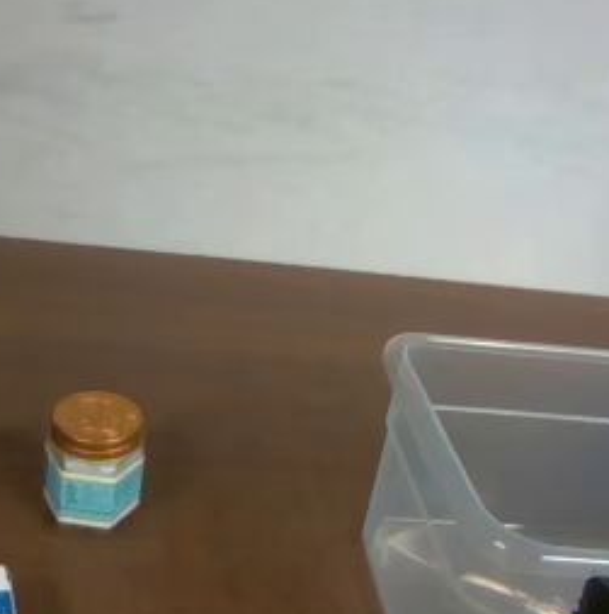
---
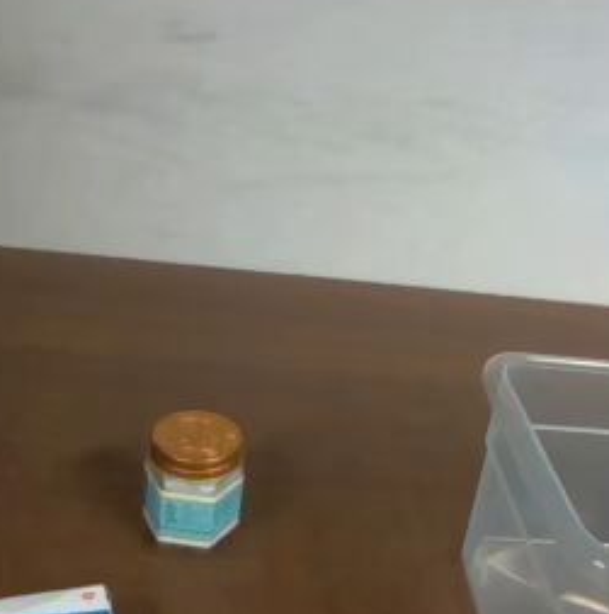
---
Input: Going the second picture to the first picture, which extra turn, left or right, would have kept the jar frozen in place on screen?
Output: Left
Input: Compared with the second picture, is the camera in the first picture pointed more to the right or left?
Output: Right
